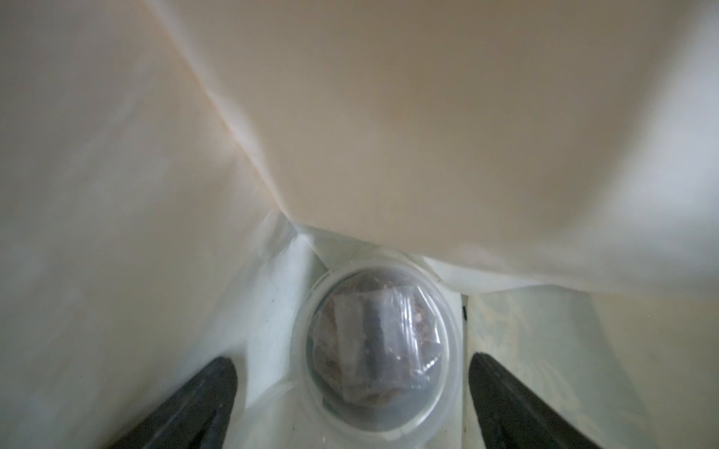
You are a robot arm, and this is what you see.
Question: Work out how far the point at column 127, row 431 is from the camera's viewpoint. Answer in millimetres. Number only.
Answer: 65

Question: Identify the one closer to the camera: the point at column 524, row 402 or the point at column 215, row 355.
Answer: point at column 524, row 402

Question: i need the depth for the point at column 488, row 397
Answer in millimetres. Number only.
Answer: 84

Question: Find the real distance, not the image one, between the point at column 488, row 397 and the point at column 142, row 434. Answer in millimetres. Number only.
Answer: 99

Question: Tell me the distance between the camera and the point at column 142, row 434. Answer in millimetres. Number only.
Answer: 59

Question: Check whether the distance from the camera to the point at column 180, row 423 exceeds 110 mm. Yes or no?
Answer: no

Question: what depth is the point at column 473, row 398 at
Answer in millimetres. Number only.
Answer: 95

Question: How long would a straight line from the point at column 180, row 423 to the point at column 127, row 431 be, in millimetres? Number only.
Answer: 14

